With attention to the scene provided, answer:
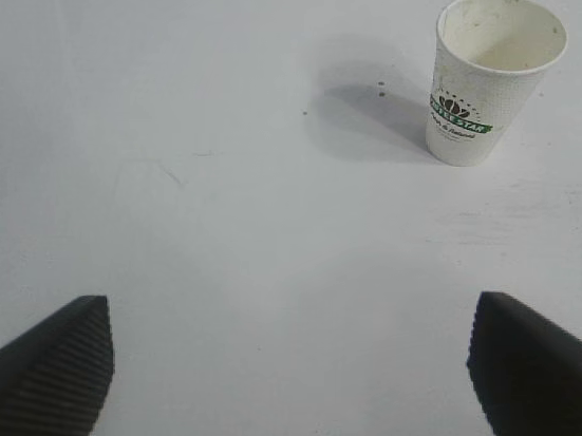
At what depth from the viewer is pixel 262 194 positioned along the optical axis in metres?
0.432

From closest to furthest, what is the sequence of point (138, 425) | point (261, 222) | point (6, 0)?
point (138, 425) → point (261, 222) → point (6, 0)

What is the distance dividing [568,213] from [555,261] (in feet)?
0.154

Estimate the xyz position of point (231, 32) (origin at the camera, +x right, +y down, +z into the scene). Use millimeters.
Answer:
(-58, -184, 536)

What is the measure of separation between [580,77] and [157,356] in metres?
0.440

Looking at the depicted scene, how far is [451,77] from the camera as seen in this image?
36.2cm

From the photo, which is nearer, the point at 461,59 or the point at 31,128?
the point at 461,59

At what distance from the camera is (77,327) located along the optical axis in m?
0.102

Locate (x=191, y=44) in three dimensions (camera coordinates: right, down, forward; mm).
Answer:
(-96, -168, 527)

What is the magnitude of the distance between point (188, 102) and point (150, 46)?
0.086m

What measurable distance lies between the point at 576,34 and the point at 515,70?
0.183 m

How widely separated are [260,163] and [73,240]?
0.155 metres

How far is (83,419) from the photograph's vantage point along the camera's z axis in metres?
0.103

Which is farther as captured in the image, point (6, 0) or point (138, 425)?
point (6, 0)

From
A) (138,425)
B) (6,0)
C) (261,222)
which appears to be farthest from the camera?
(6,0)

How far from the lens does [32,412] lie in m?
0.083

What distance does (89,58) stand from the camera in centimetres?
51.6

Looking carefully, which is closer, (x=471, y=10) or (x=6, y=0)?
(x=471, y=10)

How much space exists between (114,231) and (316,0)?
32.1 cm

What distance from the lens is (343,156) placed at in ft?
1.486

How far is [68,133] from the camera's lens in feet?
1.533

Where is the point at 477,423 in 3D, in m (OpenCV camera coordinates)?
(0.114, 0.126, 0.338)

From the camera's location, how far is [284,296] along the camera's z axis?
38.5 centimetres
